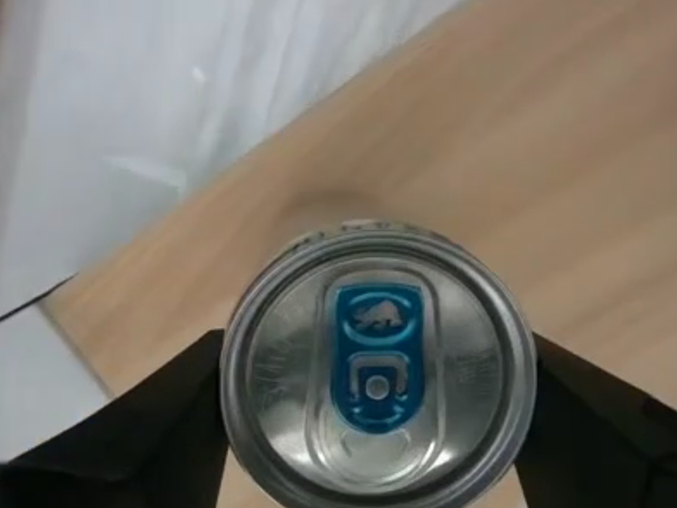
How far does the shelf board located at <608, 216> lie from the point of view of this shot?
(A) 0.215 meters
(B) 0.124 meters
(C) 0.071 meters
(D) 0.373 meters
A
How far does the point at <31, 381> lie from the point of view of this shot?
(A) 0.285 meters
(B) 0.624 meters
A
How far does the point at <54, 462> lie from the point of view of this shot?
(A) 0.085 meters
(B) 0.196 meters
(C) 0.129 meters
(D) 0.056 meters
D
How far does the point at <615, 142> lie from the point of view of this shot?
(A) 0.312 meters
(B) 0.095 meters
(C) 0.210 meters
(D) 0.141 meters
C
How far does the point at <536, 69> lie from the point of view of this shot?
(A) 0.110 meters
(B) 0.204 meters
B
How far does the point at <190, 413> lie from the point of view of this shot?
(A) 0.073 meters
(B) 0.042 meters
A
